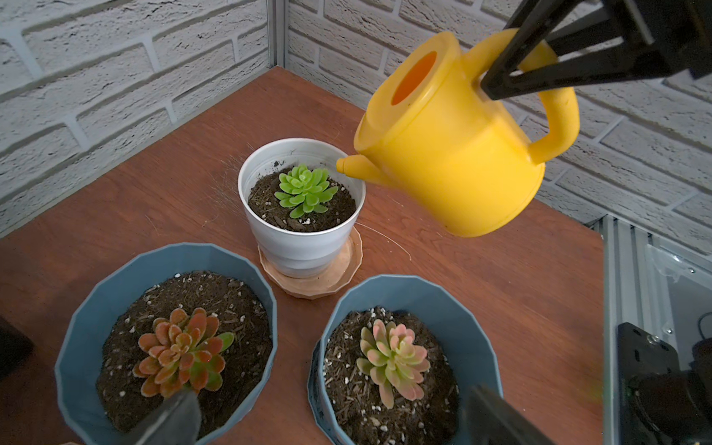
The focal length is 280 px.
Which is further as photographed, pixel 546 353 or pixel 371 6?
pixel 371 6

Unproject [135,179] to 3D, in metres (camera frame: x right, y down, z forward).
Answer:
(-0.322, -0.058, 0.393)

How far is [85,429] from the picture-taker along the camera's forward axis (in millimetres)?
156

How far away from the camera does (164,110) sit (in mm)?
476

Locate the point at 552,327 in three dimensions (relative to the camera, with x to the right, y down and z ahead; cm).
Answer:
(27.2, 13.8, 41.2)

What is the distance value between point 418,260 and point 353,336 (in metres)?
0.19

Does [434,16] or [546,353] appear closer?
[546,353]

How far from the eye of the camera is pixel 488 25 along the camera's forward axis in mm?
471

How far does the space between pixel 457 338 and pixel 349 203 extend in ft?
0.53

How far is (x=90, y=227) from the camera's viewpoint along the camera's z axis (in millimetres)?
348

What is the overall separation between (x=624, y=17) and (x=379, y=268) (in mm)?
314

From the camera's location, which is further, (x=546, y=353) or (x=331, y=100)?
(x=331, y=100)

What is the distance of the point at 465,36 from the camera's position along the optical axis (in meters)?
0.49

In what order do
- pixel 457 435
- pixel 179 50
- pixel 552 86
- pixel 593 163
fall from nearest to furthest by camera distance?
1. pixel 552 86
2. pixel 457 435
3. pixel 179 50
4. pixel 593 163

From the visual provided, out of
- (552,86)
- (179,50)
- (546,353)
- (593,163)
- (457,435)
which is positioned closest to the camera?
(552,86)

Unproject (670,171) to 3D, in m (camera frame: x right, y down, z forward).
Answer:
(0.488, -0.073, 0.490)

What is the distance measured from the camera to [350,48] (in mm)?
598

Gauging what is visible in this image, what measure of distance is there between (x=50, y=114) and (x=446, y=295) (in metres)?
0.51

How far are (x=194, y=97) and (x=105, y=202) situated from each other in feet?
0.82

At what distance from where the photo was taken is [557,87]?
162 mm

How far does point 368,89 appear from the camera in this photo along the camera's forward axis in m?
0.63

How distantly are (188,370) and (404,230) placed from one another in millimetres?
333

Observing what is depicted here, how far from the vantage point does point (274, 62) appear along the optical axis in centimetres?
66.1
